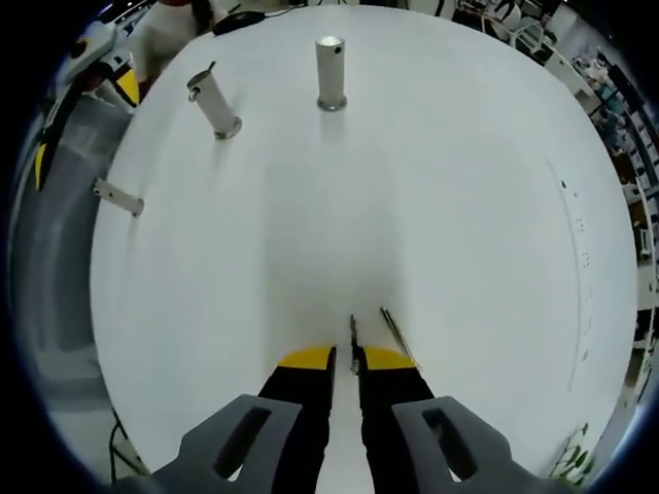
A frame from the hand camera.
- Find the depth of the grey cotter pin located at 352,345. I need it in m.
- Approximately 0.121 m.
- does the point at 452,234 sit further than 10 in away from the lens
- No.
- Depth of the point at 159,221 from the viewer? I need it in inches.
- That's 5.5 in.
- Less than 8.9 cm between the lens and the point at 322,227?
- No.
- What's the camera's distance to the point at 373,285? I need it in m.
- Roughly 0.131 m.
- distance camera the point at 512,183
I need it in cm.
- 14.7 cm from the camera.
